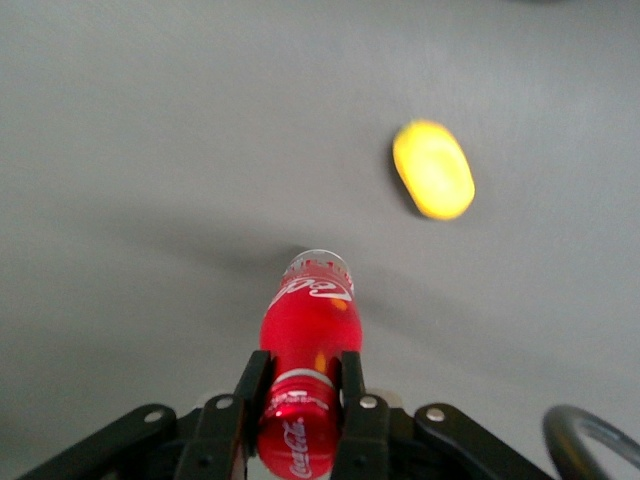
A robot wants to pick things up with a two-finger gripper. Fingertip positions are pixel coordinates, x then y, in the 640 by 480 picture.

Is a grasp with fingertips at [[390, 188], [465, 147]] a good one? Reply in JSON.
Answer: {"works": true}

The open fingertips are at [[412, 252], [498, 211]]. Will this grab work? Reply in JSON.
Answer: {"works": false, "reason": "misses"}

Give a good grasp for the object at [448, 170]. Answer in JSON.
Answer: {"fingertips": [[391, 191], [467, 150]]}

